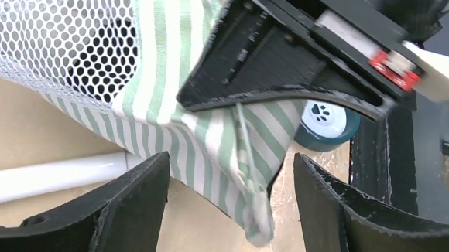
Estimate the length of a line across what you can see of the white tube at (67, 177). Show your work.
Actual size ~ 3.1 cm
Opposite edges: (64, 161), (69, 188)
Size in pixels = sqrt((69 - 64)**2 + (188 - 161)**2) = 27 px
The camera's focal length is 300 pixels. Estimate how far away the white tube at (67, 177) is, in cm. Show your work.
Depth = focal length * actual size / size in pixels = 300 * 3.1 / 27 = 34.4 cm
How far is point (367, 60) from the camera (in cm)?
13.0
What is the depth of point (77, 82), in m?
0.224
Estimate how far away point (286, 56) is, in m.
0.164
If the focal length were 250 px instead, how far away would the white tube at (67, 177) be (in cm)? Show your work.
Depth = focal length * actual size / size in pixels = 250 * 3.1 / 27 = 28.7 cm
